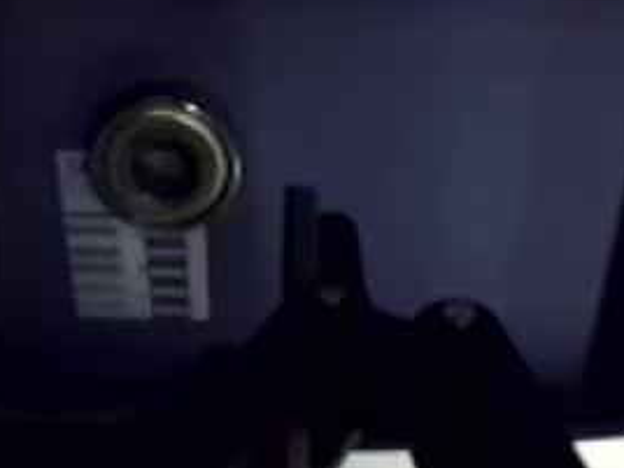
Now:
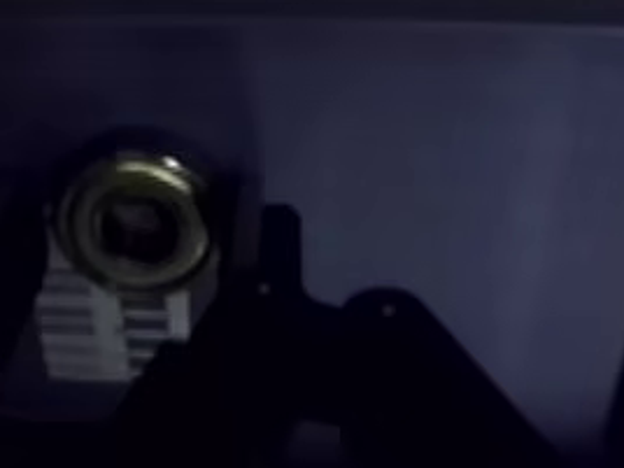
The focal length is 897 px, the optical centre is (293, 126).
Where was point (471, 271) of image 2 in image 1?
[458, 211]
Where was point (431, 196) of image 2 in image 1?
[421, 142]
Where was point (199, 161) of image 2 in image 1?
[215, 108]
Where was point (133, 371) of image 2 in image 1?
[156, 313]
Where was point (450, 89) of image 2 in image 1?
[435, 46]
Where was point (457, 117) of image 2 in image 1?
[442, 71]
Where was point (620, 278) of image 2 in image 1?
[594, 220]
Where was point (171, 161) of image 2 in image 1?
[191, 106]
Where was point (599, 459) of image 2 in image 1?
[578, 397]
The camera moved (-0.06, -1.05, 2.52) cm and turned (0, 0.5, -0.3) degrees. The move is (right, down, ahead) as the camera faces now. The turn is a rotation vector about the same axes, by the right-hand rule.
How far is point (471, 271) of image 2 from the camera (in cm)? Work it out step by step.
Same point in image 1: (458, 211)
Lens distortion: small
Without the rotation = (458, 211) rotated by (0, -0.5, 0.3) degrees = (449, 212)
Parallax in y = 212 - 271 = -59 px
Pixels from centre = 212 - 126 = 86 px
Depth = (focal length × move down - pixels from centre × move ahead) / parallax = (897 × (-1.05) - 86 × 2.52) / (-59) = (-941.85 - 216.72) / (-59) = -1158.57 / (-59) = 19.6 cm
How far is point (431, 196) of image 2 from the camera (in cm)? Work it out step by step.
Same point in image 1: (421, 142)
Lens distortion: small
Without the rotation = (421, 142) rotated by (0, -0.5, 0.3) degrees = (413, 143)
Parallax in y = 143 - 196 = -53 px
Pixels from centre = 143 - 126 = 17 px
Depth = (focal length × move down - pixels from centre × move ahead) / parallax = (897 × (-1.05) - 17 × 2.52) / (-53) = (-941.85 - 42.84) / (-53) = -984.69 / (-53) = 18.6 cm
